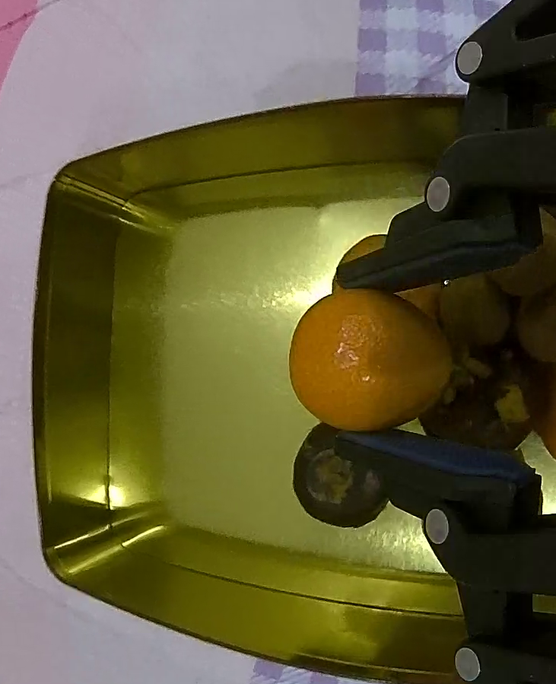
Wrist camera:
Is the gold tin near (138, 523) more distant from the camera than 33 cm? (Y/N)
N
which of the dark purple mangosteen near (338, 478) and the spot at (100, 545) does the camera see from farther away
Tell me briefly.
The spot at (100, 545), it's more distant.
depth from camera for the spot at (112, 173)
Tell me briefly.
Roughly 17.3 cm.
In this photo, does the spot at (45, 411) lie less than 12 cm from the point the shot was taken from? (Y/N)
N
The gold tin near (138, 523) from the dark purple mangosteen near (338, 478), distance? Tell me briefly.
10.7 cm
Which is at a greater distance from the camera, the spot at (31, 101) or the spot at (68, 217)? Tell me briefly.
The spot at (31, 101) is deeper.
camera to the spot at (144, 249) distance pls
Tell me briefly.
Around 20.4 cm.
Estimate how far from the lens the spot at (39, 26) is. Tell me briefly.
24.9 cm or so.
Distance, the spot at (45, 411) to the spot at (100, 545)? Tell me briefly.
The distance is about 7.0 cm.
